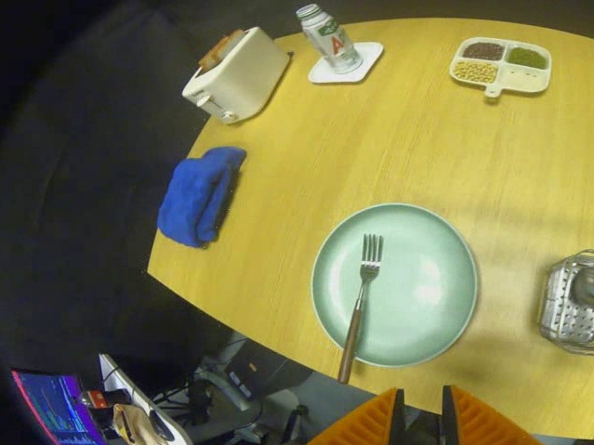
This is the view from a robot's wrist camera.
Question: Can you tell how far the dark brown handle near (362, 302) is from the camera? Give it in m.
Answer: 0.346

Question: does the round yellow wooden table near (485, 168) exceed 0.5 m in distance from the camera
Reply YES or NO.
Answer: NO

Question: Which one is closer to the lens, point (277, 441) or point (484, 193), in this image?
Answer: point (484, 193)

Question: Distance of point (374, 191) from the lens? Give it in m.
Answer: 0.415

